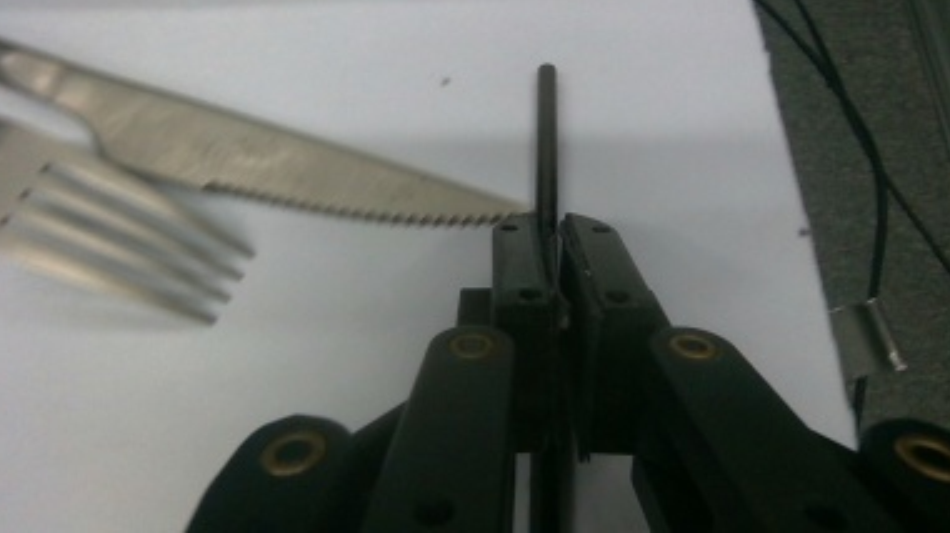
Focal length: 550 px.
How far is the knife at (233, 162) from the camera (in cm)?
13.2
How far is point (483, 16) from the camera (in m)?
0.14
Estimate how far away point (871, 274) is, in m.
0.75
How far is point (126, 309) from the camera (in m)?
0.11
